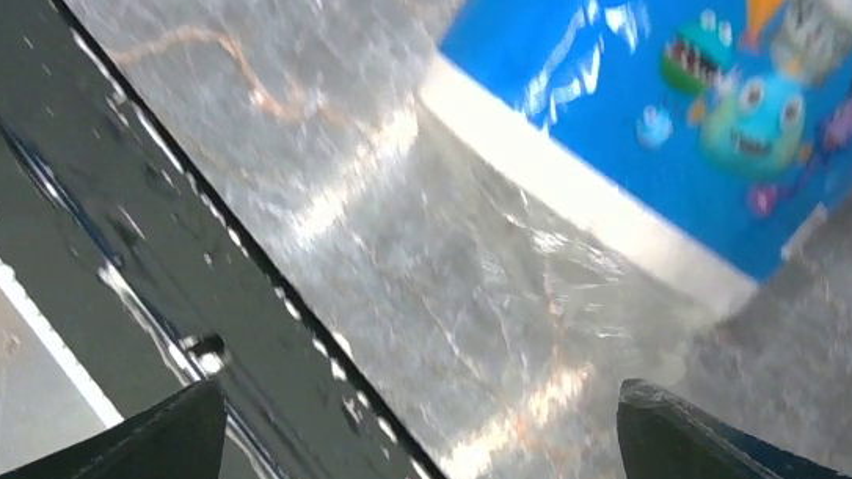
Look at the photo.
The distance separating the blue-wrapped roll seen at <681, 79> from the fingertips is three inches.
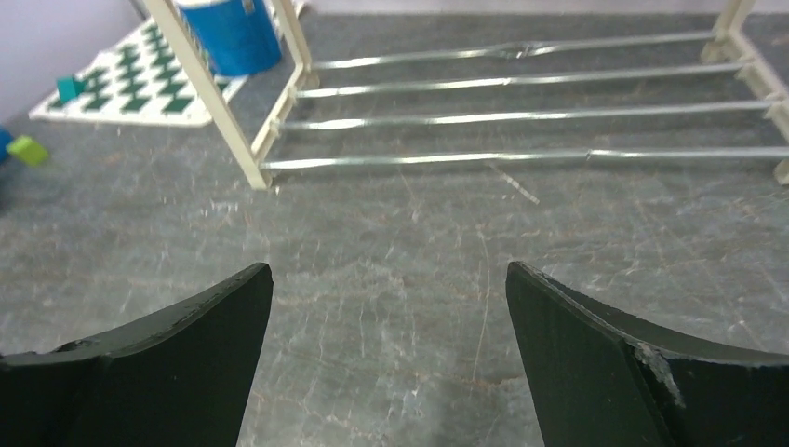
The distance separating the chrome rod seen at <664, 72> from the fingertips is sixteen inches.
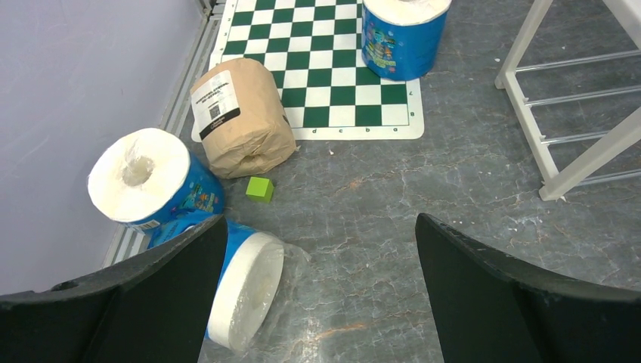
The distance separating the tan roll seen at <239, 113> from the fingertips is ten inches.
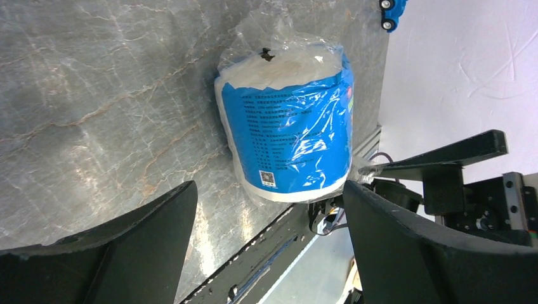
The distance separating the blue-wrapped paper towel roll seen at <285, 96> from the fingertips is three inches.
